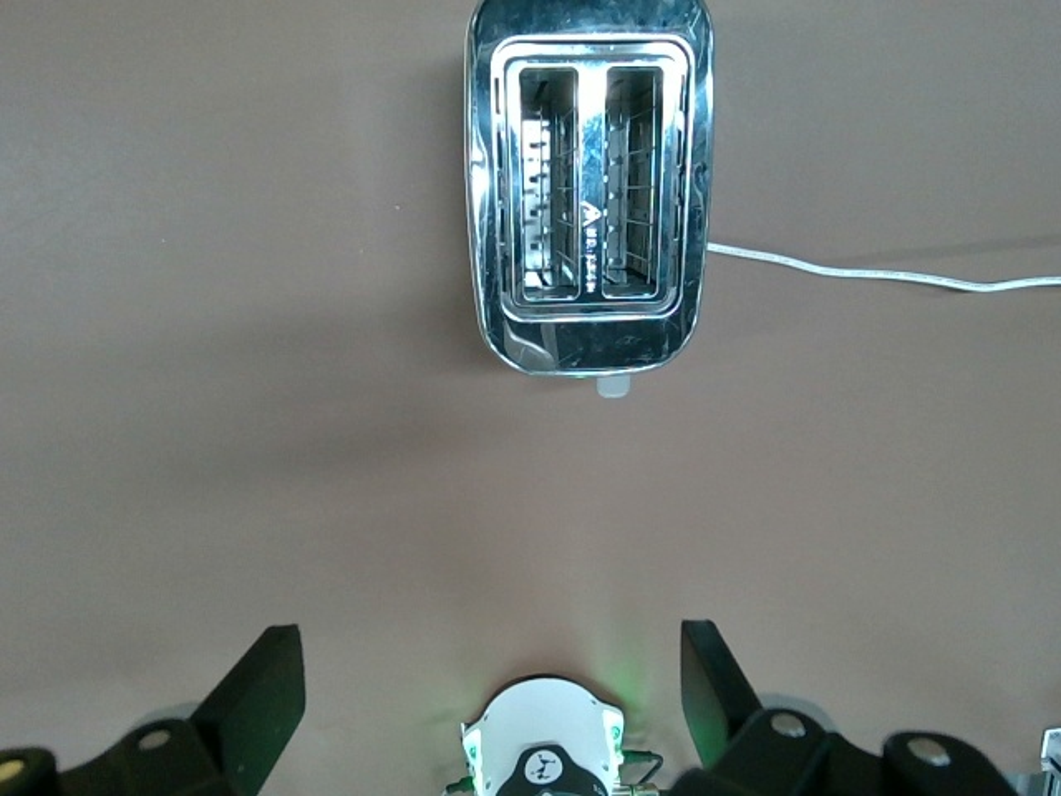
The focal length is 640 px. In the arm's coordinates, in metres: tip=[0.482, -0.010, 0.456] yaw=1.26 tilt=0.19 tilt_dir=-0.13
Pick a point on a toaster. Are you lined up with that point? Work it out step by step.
Toaster: pixel (587, 183)
Spot straight below the gripper: (501, 320)
Error right in the image ≈ 0.058 m
Error up in the image ≈ 0.117 m
Image right, in the arm's axes = (cos(yaw), sin(yaw)) = (cos(1.26), sin(1.26)) = (0.306, 0.952)
Image up, in the arm's axes = (-sin(yaw), cos(yaw)) = (-0.952, 0.306)
Move = error right × image right + error up × image up = 0.058 × (0.306, 0.952) + 0.117 × (-0.952, 0.306) = (-0.094, 0.091) m
New position = tip + move = (0.482, -0.010) + (-0.094, 0.091) = (0.388, 0.081) m
Distance to move = √((-0.094)² + 0.091²) = 0.131 m
Lined up (within 0.02 m)? 0.131 ≥ 0.02, so no
